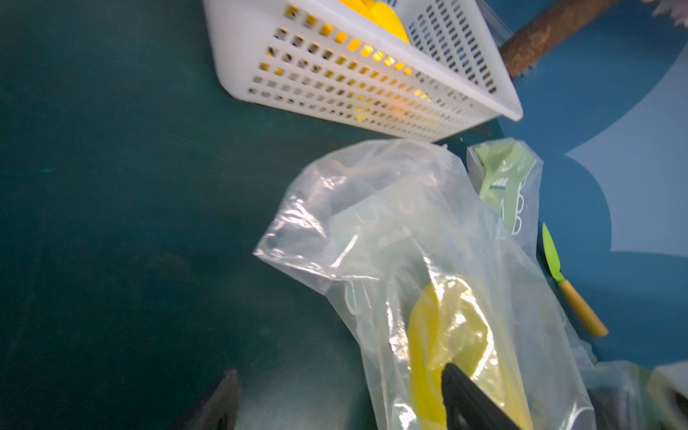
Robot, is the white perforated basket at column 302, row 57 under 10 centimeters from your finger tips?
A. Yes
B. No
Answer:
B. No
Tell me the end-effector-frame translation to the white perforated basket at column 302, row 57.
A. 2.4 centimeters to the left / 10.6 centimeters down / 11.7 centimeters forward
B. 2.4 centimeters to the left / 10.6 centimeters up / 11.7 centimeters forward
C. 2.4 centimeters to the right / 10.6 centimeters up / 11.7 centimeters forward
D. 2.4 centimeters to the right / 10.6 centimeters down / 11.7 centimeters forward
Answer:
B. 2.4 centimeters to the left / 10.6 centimeters up / 11.7 centimeters forward
